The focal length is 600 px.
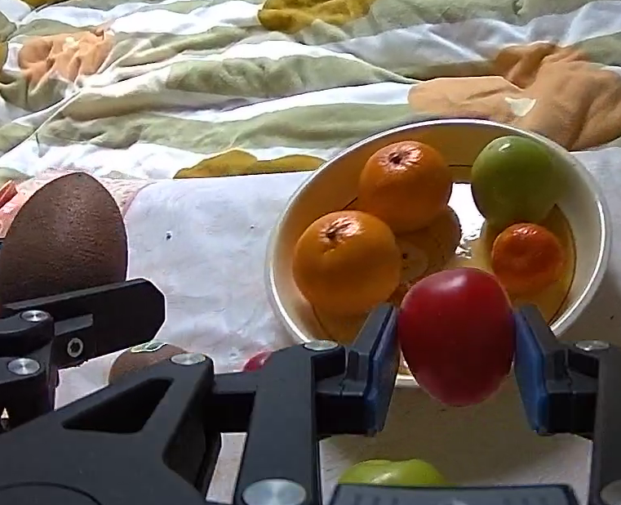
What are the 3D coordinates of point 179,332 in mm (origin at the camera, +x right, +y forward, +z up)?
(-88, 397, -54)

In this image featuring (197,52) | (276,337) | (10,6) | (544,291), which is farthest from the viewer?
(10,6)

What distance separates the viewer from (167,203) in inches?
19.37

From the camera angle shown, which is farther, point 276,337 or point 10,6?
point 10,6

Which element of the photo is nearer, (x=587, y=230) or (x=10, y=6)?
(x=587, y=230)

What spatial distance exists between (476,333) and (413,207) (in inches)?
9.40

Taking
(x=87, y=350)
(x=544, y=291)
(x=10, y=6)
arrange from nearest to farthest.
(x=87, y=350) → (x=544, y=291) → (x=10, y=6)

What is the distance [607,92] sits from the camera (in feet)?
2.157

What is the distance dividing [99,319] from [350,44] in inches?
32.80

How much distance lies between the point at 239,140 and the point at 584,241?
602mm

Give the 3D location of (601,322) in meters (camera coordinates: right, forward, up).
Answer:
(0.157, 0.307, -0.042)

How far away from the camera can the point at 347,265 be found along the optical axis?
0.325 metres

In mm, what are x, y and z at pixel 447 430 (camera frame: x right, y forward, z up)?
(67, 298, -92)

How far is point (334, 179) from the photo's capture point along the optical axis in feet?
1.344

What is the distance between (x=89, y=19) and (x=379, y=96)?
0.850 m

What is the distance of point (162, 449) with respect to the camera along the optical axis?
2.82 inches

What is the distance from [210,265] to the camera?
431 millimetres

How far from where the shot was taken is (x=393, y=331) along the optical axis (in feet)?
0.435

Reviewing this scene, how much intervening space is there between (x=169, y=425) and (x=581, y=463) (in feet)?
0.814

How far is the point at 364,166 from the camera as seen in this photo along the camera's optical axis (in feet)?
1.357

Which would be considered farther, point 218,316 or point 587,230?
point 218,316

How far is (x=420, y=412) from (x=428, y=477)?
6.6 centimetres

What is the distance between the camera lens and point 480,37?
0.799m
